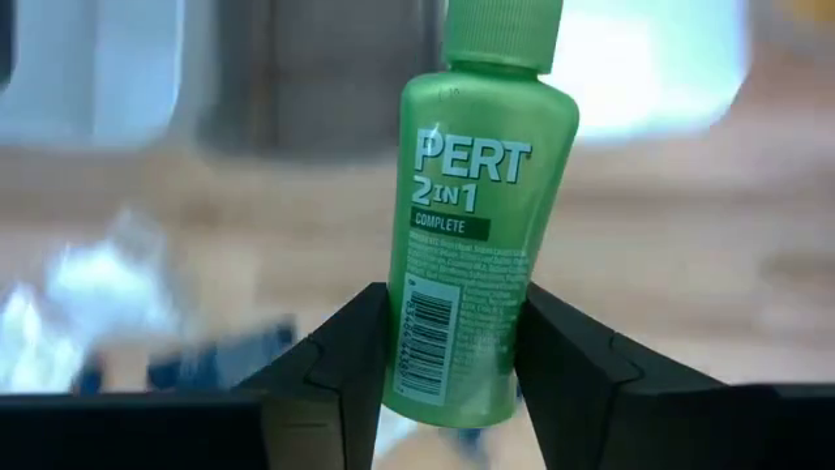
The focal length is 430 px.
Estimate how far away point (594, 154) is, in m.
0.284
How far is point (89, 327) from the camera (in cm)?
30.1
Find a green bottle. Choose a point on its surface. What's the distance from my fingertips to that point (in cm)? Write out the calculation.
Where the fingertips would meet: at (457, 305), depth ~ 10.9 cm
Green bottle: at (488, 122), depth ~ 7.5 cm
Forward = object depth - fingertip depth = 7.5 - 10.9 = -3.4 cm
Right of the fingertips ~ 0.2 cm
Down from the fingertips ~ -3.8 cm
Distance = sqrt(forward**2 + right**2 + down**2) = sqrt((-3.4)**2 + 0.2**2 + (-3.8)**2) = 5.1 cm
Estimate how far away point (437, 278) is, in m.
0.084
